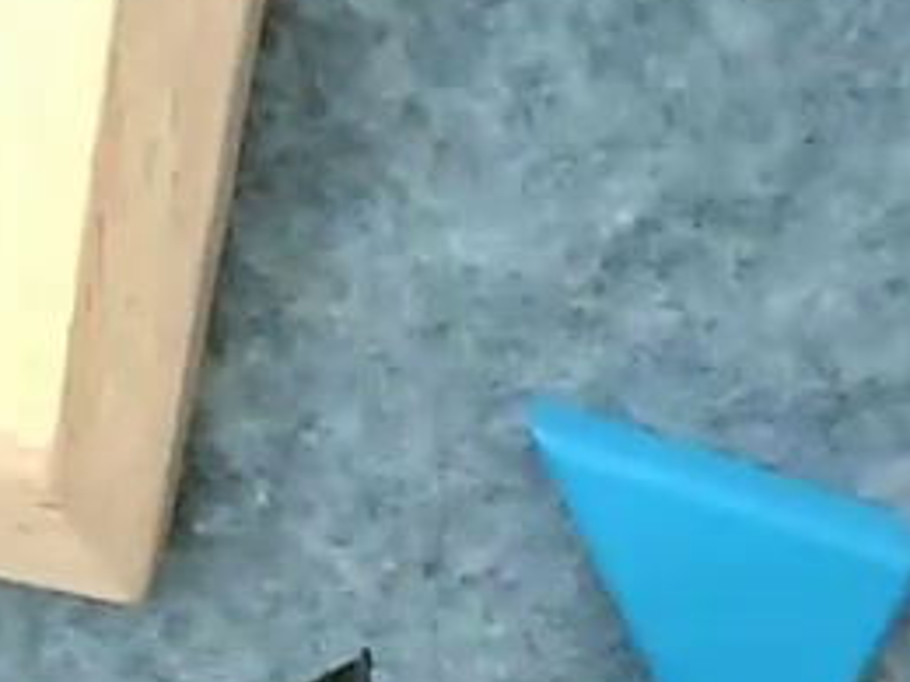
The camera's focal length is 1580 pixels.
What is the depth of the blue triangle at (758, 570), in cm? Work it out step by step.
Physical size ~ 2.3 cm
Endpoints: (630, 635), (883, 508)
Size in pixels = sqrt((883 - 630)**2 + (635 - 508)**2) = 283 px
Distance from the camera = focal length * physical size / size in pixels = 1580 * 2.3 / 283 = 12.8 cm
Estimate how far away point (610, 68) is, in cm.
12.3
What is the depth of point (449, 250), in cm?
12.9
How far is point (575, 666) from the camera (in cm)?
14.4
